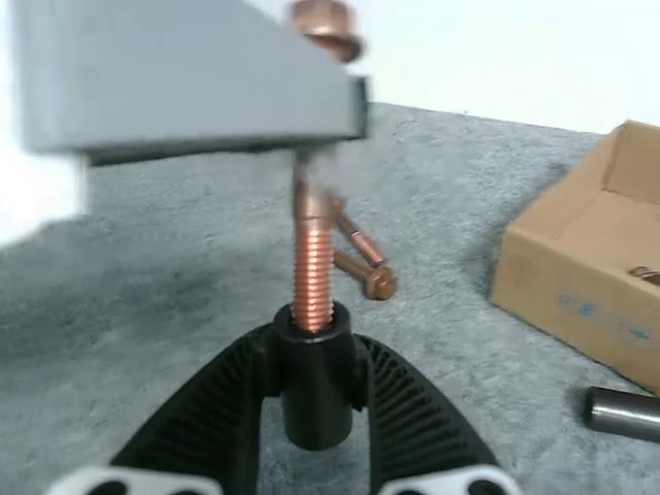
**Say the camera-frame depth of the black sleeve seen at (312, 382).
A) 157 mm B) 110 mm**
B)

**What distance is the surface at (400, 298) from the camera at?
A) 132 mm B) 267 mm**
B)

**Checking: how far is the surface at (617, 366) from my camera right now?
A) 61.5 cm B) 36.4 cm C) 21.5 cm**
C)

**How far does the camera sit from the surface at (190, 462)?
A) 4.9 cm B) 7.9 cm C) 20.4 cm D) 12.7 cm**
B)

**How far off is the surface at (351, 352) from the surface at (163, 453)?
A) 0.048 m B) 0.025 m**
A)

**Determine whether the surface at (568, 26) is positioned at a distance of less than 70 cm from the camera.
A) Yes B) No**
A)

